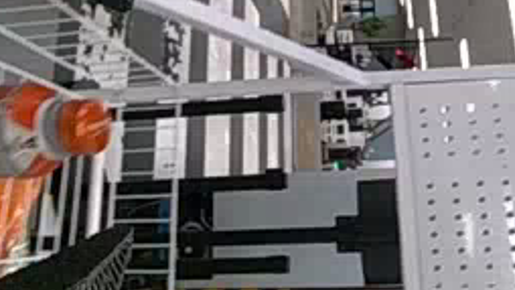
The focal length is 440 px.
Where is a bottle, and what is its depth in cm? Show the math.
Pixel: (11, 128)
Opposite edges: (23, 86), (26, 177)
Span in pixels = √((26 − 23)² + (177 − 86)²) = 91 px
Physical span ≈ 6.1 cm
Distance from the camera = focal length × physical span / span in pixels = 440 × 6.1 / 91 = 29.5 cm
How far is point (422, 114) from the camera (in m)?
0.467
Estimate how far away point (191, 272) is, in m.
1.652
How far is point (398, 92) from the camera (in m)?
0.476
